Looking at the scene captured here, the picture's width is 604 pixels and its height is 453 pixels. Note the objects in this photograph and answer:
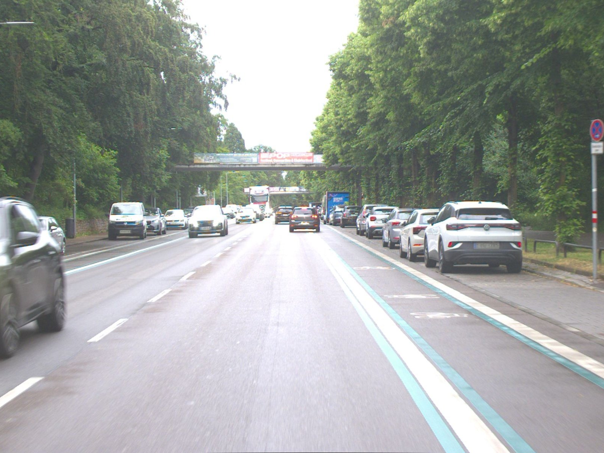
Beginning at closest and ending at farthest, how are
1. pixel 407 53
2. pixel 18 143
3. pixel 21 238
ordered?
pixel 21 238 < pixel 407 53 < pixel 18 143

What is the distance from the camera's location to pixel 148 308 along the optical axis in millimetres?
18989

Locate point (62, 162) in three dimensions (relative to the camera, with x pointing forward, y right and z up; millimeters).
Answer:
(65460, -12127, 3228)

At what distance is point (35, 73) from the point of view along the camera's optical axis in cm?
5391

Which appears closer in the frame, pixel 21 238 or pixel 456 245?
pixel 21 238

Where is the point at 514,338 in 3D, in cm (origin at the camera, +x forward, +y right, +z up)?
(1480, 244, -128)

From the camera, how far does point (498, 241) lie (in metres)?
28.5

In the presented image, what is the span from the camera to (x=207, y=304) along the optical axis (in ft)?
66.0

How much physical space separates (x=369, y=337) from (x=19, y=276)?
402cm

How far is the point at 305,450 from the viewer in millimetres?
8036

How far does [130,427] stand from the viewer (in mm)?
8975

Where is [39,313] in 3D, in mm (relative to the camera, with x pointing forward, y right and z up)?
(14134, -2865, -941)

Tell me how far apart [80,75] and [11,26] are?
8.74 meters

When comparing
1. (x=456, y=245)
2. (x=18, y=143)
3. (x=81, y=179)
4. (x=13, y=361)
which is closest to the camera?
(x=13, y=361)

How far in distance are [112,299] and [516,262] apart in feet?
36.5

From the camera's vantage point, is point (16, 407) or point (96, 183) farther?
point (96, 183)

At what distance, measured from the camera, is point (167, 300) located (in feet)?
67.8

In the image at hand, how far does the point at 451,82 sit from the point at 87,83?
59.6 feet

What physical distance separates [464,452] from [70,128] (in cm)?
4843

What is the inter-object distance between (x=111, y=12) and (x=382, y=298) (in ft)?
128

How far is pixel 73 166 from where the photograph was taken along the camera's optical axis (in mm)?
66356

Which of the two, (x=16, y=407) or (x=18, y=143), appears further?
(x=18, y=143)

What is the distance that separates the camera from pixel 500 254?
93.2ft
